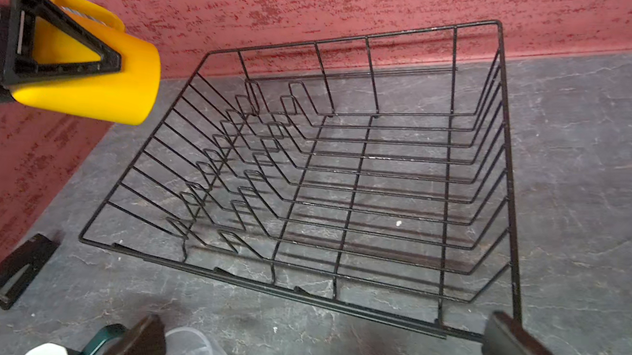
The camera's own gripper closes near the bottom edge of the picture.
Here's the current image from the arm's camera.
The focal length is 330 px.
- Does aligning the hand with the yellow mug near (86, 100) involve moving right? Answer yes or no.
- No.
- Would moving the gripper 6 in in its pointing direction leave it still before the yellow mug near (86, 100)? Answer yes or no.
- Yes.
